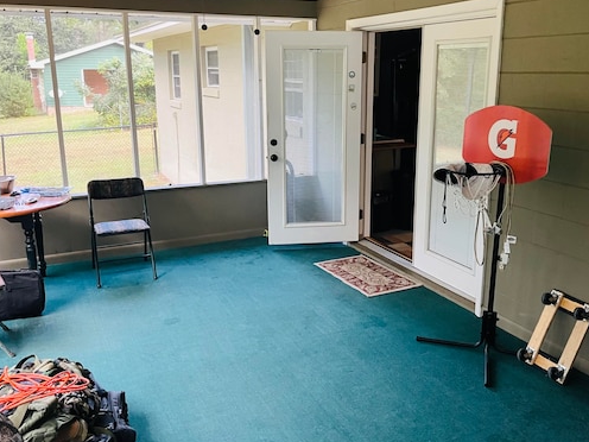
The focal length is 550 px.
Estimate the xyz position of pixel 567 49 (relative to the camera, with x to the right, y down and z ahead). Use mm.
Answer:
(1514, -953, 2931)

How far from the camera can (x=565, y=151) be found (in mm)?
3019

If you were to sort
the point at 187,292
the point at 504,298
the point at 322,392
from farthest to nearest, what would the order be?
the point at 187,292 > the point at 504,298 > the point at 322,392

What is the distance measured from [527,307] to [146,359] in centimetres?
239

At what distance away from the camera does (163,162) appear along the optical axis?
5847mm

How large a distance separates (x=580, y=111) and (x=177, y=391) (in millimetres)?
2670

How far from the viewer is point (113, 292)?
4338 millimetres

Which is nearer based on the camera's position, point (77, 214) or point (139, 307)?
point (139, 307)

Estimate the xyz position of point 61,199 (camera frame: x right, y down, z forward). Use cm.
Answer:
(-183, -18, 439)

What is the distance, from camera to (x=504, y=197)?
11.1ft

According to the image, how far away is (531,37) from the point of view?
3.14m

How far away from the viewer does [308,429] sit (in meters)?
2.68

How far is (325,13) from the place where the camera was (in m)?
5.39

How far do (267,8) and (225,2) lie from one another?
1.43 feet

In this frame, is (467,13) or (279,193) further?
(279,193)

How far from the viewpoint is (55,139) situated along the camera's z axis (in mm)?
4925

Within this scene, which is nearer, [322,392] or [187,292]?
[322,392]

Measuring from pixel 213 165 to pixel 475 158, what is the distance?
369 centimetres

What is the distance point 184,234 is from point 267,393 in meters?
2.78

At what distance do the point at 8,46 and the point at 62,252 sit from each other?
181 cm

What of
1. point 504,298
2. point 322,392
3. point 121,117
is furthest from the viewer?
point 121,117

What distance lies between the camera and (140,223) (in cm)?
468

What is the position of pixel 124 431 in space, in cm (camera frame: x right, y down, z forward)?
(-75, 93, 248)
